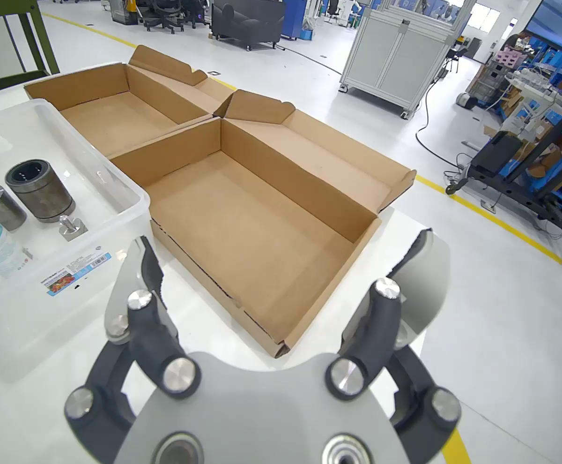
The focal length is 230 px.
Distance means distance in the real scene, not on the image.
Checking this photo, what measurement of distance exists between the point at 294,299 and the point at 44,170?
0.354 metres

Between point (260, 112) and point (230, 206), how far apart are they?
239 millimetres

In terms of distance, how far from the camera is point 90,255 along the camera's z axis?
202 millimetres

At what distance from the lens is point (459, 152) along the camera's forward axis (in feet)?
7.130

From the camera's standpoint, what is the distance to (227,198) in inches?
14.57

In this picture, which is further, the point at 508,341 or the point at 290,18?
the point at 290,18

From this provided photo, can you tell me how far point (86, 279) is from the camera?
0.218 meters

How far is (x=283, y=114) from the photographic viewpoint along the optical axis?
52.2 cm

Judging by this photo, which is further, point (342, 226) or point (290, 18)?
point (290, 18)

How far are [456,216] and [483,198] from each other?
475 mm

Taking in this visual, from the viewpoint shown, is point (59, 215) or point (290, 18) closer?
point (59, 215)

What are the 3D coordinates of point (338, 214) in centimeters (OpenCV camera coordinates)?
(8.7, -2.7, 34.7)

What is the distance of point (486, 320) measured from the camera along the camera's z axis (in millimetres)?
1045

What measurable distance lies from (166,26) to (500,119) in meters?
5.480

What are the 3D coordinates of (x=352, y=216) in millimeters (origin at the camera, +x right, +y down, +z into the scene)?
(104, -23, 331)

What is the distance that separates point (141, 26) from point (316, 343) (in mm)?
4783

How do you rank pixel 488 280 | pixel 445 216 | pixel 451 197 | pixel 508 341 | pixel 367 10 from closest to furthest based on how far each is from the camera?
pixel 508 341
pixel 488 280
pixel 445 216
pixel 451 197
pixel 367 10

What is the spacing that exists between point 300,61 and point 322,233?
3.710 metres

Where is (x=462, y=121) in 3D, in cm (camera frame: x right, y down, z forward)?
(238.7, -144.5, 278.6)

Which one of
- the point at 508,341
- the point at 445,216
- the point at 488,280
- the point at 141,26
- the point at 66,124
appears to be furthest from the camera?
the point at 141,26

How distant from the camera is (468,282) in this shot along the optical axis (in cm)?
116.6

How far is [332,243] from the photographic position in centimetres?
35.4

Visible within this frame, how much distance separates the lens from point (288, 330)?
0.264 metres
